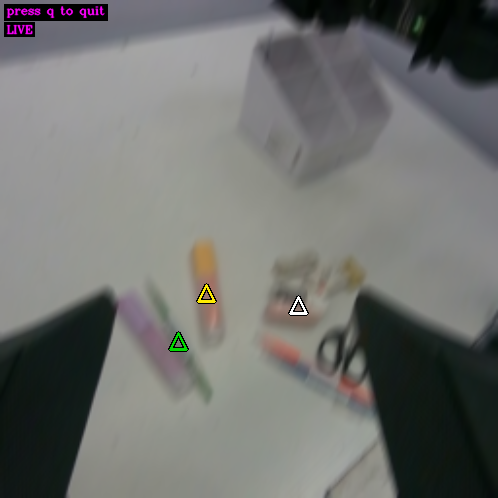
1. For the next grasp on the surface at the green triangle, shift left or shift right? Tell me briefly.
Left!
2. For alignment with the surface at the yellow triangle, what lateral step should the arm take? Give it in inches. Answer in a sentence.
That's 1.6 inches left.
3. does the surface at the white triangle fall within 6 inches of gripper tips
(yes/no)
No.
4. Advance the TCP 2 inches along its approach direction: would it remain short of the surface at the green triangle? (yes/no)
Yes.
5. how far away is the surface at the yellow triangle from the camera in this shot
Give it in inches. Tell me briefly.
Depth: 17.3 inches.
